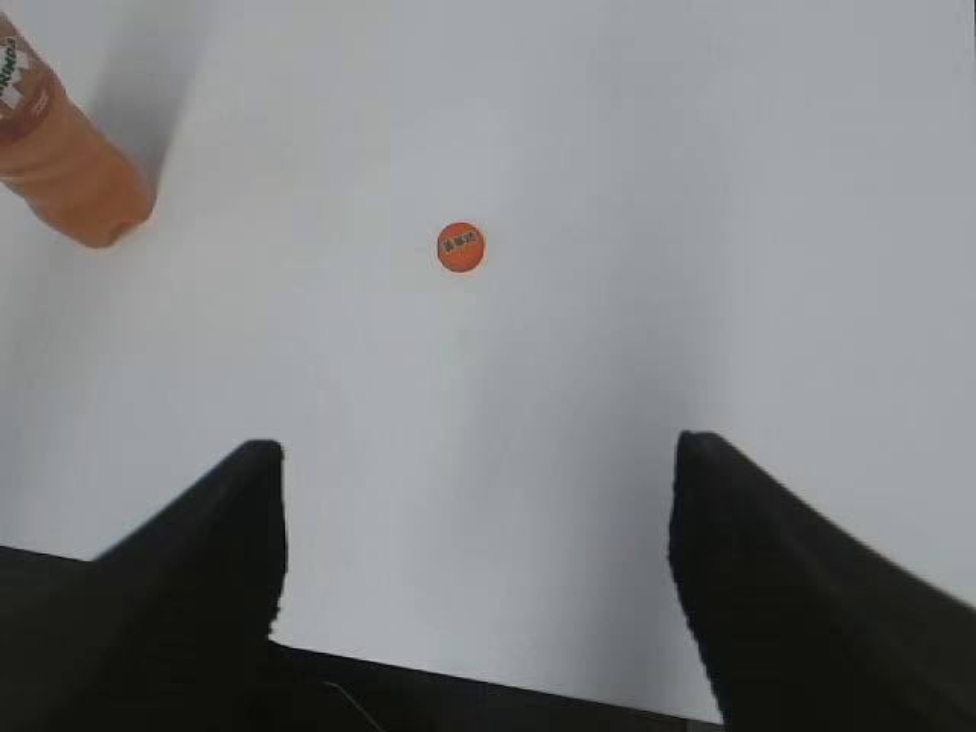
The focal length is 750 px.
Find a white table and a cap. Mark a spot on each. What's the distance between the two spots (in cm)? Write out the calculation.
White table: at (687, 229), depth ≈ 47.6 cm
Cap: at (459, 246), depth ≈ 45.8 cm
Gap across the image ≈ 14.4 cm
Depth gap = 47.6 - 45.8 = 1.8 cm
Total distance = sqrt(gap across the image^2 + depth gap^2) = sqrt(14.4^2 + 1.8^2) = 14.5 cm
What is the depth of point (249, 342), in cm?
45.1
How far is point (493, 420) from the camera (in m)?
0.44
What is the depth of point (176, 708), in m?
0.08
